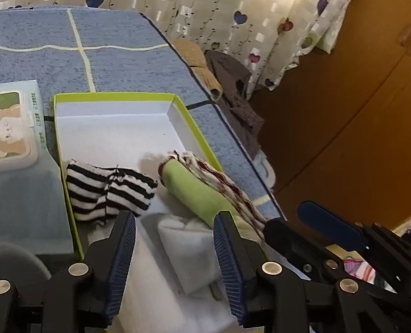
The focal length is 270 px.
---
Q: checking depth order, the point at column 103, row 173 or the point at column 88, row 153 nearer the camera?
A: point at column 103, row 173
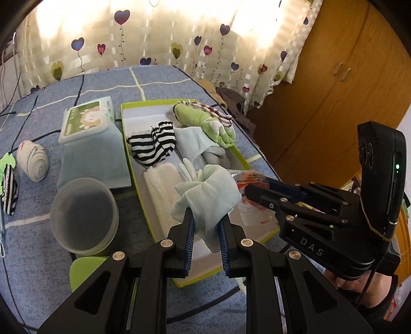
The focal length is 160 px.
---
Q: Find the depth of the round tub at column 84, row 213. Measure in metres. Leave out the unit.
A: 0.105
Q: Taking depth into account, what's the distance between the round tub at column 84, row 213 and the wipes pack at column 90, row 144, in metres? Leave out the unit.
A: 0.072
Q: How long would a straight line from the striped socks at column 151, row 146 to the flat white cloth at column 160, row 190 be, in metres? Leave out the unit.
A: 0.064
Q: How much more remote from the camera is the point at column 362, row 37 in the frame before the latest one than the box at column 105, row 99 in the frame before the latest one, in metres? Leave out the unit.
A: 0.441
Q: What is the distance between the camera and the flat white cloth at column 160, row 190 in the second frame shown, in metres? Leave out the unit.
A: 0.173
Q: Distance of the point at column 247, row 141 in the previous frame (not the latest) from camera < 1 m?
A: yes
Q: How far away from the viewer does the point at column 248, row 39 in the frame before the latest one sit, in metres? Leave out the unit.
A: 0.835
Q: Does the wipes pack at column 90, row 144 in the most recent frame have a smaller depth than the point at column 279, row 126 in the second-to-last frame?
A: yes
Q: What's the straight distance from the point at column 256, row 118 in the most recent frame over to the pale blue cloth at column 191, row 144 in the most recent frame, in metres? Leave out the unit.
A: 0.939
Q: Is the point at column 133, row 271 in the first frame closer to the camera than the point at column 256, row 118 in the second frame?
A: yes
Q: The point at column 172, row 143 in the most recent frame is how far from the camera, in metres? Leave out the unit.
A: 0.214
